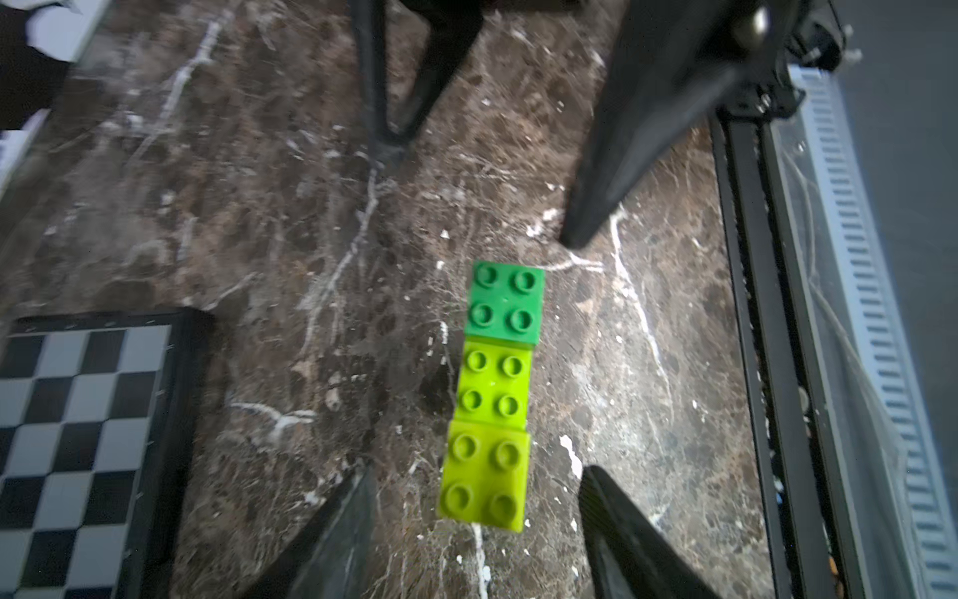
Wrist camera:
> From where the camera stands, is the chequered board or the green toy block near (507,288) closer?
green toy block
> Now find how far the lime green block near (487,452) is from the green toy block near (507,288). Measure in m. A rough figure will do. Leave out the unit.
0.06
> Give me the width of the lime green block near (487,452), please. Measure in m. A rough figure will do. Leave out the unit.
0.03
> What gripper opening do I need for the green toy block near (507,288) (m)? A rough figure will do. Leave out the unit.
0.03
